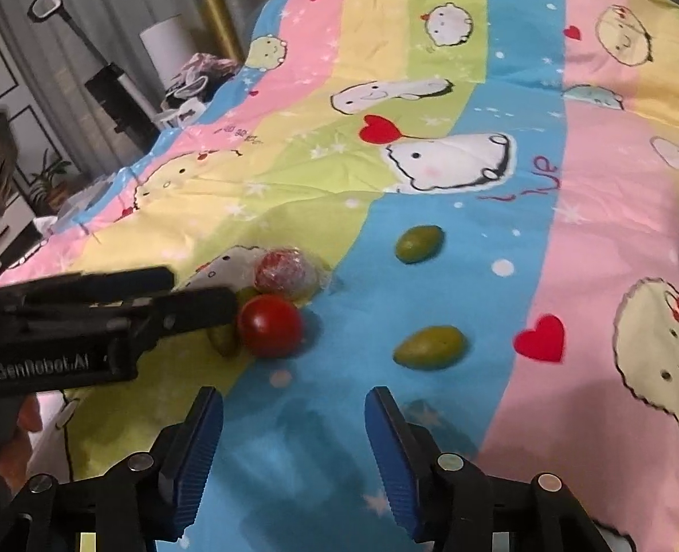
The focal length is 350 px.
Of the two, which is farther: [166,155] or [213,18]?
[213,18]

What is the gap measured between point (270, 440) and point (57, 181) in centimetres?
252.2

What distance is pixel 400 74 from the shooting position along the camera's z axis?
1.624ft

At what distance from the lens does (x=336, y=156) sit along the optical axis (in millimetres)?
302

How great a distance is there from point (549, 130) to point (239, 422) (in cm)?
34.8

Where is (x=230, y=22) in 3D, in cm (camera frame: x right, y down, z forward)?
(-32.3, -85.4, 91.3)

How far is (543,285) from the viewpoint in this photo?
172mm

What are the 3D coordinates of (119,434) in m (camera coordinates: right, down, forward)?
(-0.114, 0.083, 0.146)

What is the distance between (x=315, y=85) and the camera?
518 millimetres

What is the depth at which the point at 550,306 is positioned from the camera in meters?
0.16

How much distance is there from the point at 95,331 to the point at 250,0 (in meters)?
1.15

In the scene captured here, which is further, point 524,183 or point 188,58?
point 188,58

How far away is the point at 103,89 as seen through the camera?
0.99 metres

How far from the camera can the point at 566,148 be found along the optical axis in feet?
0.85

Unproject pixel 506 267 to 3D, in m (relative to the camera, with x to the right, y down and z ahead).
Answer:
(0.097, -0.006, 0.189)

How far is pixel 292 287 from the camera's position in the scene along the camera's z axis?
195mm

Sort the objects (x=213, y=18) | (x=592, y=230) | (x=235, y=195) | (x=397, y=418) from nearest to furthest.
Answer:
1. (x=397, y=418)
2. (x=592, y=230)
3. (x=235, y=195)
4. (x=213, y=18)

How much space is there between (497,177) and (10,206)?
7.594ft

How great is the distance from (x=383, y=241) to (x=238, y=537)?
0.605 feet

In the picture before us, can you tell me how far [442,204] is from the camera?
225 mm

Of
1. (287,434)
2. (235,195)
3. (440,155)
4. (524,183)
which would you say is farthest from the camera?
(235,195)

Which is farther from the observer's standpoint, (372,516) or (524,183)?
(524,183)
